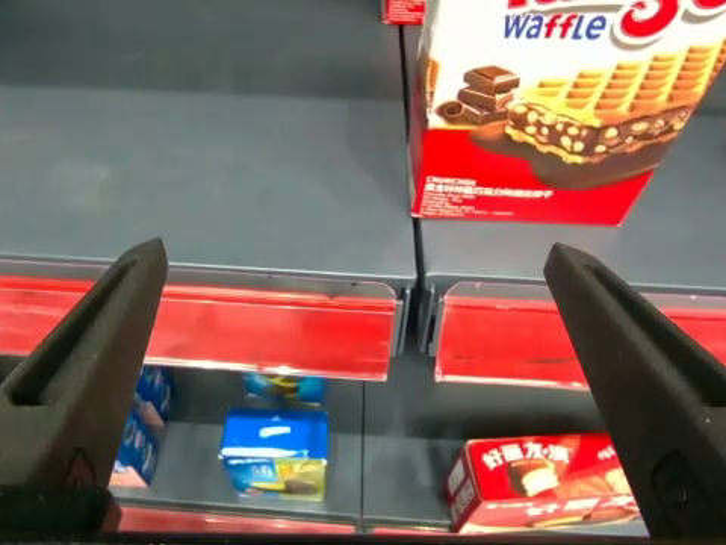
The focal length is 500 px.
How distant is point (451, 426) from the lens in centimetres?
61.7

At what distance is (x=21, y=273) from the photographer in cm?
21.2

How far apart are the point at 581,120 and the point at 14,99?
0.311m

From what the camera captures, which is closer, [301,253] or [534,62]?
[534,62]

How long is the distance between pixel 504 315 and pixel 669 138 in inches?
3.80

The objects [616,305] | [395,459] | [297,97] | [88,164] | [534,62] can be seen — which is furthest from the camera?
[395,459]

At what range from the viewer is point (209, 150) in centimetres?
26.4

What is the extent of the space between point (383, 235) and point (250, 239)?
0.205 ft

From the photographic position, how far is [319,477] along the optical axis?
1.596ft

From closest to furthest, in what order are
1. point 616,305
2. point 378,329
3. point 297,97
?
point 616,305 < point 378,329 < point 297,97

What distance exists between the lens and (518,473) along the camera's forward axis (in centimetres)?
47.7

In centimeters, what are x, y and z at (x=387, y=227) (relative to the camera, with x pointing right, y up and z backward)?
(1.1, 2.1, -23.9)

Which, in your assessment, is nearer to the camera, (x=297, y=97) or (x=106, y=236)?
(x=106, y=236)

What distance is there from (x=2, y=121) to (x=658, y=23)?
323 mm

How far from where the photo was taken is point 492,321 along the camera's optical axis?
0.715ft

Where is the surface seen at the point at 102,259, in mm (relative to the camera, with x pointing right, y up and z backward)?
(-118, 6, -215)

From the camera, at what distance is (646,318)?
3.90 inches

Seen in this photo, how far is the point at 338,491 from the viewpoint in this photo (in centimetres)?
56.3

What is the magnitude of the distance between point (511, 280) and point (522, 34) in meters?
0.099

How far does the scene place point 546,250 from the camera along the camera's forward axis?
0.767ft

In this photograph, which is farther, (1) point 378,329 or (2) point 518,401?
(2) point 518,401

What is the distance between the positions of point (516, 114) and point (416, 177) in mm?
50

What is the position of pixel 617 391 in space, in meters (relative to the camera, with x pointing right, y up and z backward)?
(0.048, -0.023, -0.098)
